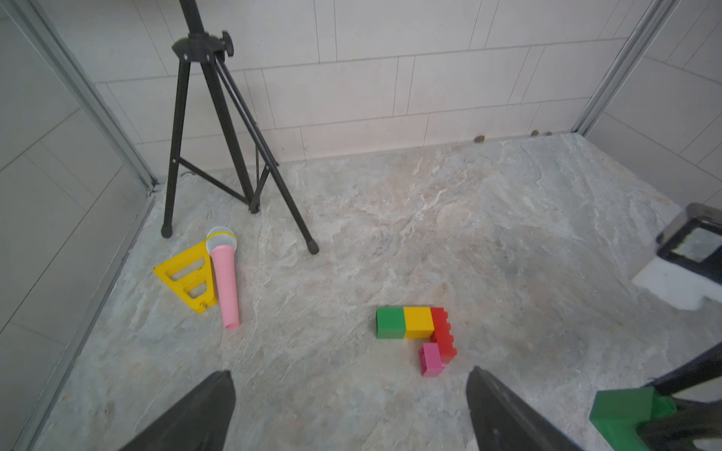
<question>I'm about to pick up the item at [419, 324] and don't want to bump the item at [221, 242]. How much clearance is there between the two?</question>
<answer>239 millimeters</answer>
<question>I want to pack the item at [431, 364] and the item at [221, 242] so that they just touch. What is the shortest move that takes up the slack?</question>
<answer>258 millimeters</answer>
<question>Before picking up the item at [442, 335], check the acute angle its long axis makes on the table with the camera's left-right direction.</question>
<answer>88°</answer>
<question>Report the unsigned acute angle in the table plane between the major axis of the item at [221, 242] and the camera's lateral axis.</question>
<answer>73°</answer>
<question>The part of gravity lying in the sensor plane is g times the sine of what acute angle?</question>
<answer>43°</answer>
